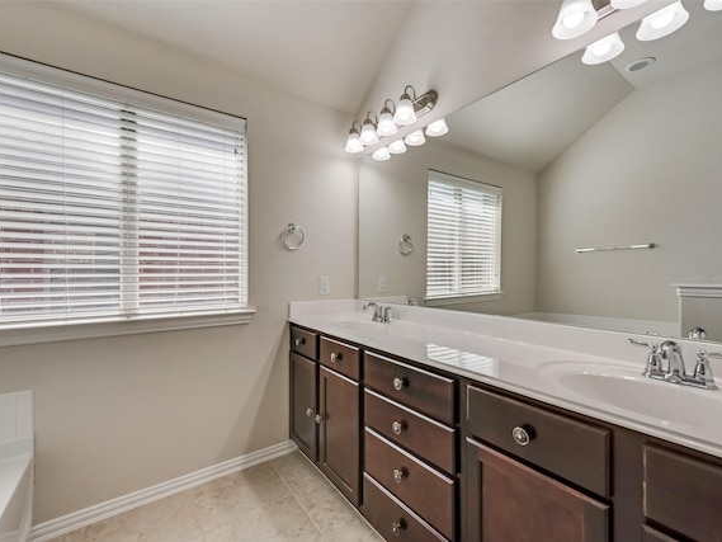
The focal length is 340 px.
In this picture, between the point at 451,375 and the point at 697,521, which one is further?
the point at 451,375

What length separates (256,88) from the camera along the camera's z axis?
206 centimetres

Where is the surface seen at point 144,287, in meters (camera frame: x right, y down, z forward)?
(-1.10, 0.08, 1.74)

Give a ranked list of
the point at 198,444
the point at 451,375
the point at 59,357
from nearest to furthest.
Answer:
the point at 451,375 < the point at 59,357 < the point at 198,444

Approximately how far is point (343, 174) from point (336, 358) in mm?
1300

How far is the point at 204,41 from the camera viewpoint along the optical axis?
1.80 m

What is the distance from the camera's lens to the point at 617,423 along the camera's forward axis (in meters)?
0.75

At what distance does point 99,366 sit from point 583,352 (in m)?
2.09

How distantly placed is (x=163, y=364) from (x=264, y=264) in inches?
29.6

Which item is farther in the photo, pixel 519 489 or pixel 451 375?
pixel 451 375

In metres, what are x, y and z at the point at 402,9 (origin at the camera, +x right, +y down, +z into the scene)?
(0.24, -1.50, 1.98)

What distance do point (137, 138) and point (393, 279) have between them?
1580mm

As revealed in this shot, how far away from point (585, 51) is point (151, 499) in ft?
9.15

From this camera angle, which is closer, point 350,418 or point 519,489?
point 519,489

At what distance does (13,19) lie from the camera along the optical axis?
4.64 ft

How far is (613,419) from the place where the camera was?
2.47 ft

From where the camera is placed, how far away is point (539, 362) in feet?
4.00

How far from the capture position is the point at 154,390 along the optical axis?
1.77m

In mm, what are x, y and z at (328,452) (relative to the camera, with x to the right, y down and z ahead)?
(-172, 941, 1786)

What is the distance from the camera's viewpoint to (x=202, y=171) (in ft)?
6.25

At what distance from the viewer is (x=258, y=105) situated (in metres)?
2.06

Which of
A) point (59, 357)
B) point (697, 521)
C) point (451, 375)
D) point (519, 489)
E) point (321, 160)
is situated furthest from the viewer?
point (321, 160)

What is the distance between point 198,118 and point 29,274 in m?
1.07
